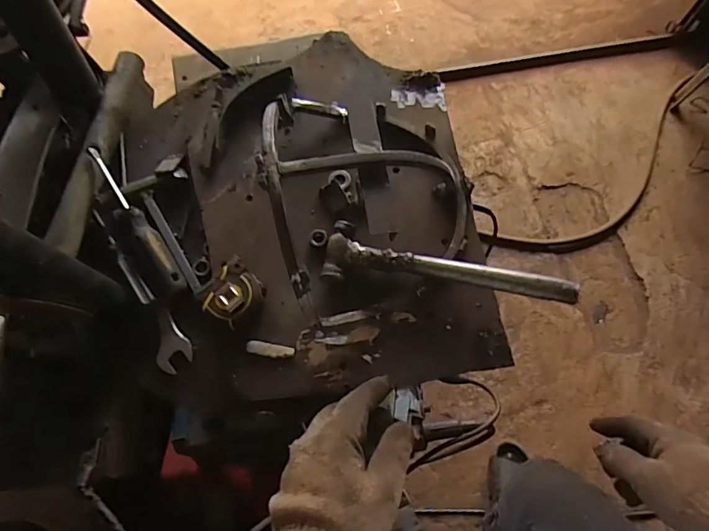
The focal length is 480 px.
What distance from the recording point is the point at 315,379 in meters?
0.458

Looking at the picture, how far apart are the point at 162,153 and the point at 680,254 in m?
1.359

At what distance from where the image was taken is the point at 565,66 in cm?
150.0

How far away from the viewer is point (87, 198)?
20.33 inches

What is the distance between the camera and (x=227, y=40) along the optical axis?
1418mm

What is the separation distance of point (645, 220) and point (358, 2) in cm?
112.2

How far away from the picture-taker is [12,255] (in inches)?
13.40

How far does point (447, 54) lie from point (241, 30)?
641 millimetres

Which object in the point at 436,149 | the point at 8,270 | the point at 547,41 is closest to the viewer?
the point at 8,270

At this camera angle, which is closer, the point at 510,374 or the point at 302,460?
the point at 302,460

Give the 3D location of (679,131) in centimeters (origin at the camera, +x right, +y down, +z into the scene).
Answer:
(95.4, -39.3, 140.7)

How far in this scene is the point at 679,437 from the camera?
1.431 feet

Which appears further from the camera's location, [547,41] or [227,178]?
[547,41]

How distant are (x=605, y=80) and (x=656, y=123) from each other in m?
0.202

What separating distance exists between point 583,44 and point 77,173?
5.247 ft

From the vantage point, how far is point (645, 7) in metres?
1.497

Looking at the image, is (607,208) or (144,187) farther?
(607,208)

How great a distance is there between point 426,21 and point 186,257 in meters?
1.372

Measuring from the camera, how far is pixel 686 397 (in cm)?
122.4

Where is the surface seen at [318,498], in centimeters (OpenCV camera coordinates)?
(-2.4, 15.8, 32.4)

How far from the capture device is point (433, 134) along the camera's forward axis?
1.692 feet

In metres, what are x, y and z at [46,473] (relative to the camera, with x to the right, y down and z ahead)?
(-0.326, 0.221, 0.508)

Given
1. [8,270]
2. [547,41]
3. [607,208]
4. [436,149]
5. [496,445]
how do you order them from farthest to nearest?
[547,41], [607,208], [496,445], [436,149], [8,270]
